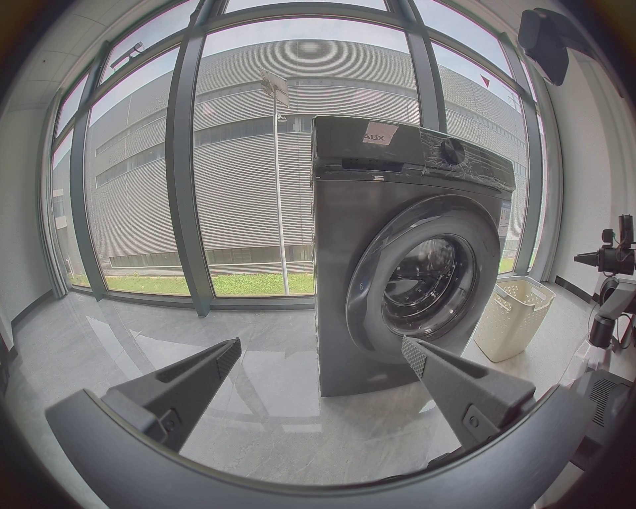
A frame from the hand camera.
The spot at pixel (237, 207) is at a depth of 0.930 m.
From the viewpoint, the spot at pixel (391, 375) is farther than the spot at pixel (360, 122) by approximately 0.234 m.
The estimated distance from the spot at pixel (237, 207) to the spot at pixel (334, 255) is 0.819 m.
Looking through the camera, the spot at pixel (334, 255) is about 0.341 m away.
